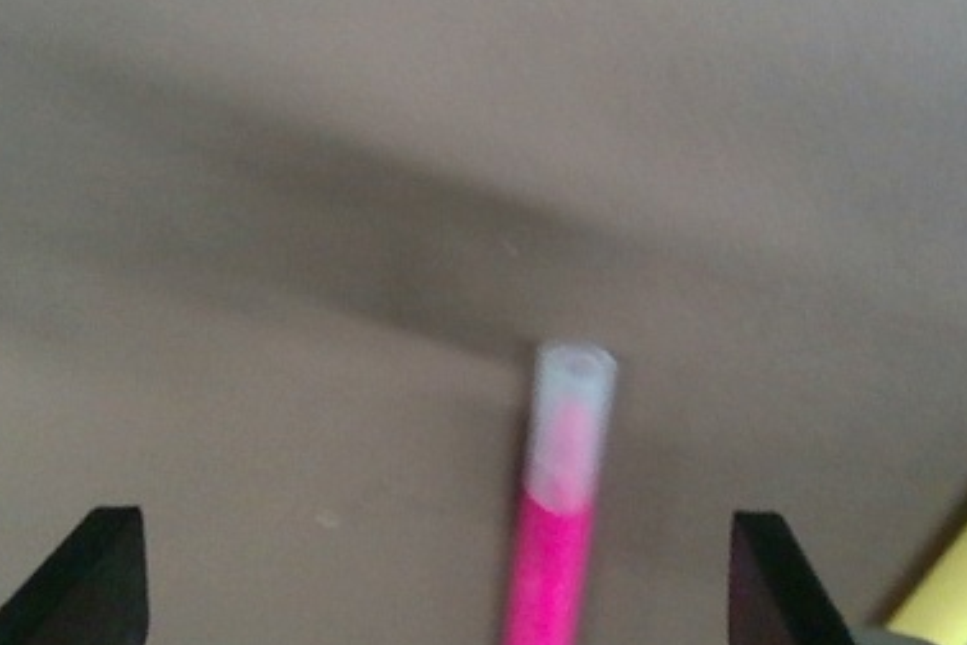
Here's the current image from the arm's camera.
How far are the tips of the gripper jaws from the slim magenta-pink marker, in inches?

3.2 inches

